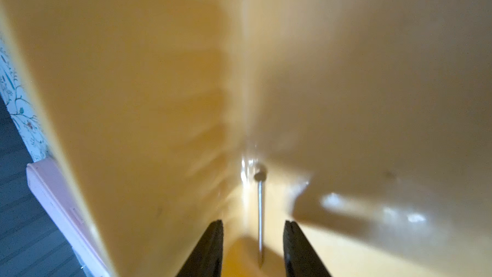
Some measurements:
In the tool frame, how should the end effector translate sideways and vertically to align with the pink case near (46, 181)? The gripper should go 11.9 in left and 3.8 in down.
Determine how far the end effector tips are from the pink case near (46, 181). About 13.6 in from the pink case near (46, 181).
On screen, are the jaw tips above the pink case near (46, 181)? No.
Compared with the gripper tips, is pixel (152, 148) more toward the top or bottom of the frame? Pixel (152, 148) is closer to the top edge than the gripper tips.
